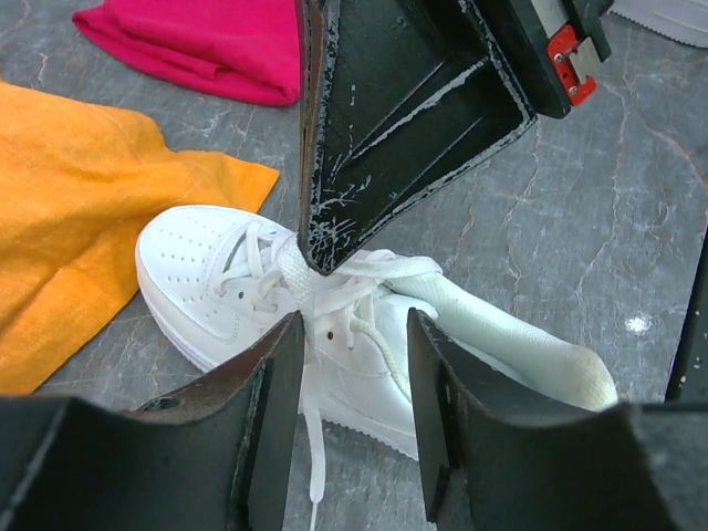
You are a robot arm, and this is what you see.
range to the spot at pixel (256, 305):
0.22 m
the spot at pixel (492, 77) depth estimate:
0.11 m
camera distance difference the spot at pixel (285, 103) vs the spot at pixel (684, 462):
0.35 m
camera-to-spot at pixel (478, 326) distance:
0.21 m
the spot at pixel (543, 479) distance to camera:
0.05 m
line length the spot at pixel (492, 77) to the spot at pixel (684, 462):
0.11 m
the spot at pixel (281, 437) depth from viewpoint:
0.11 m
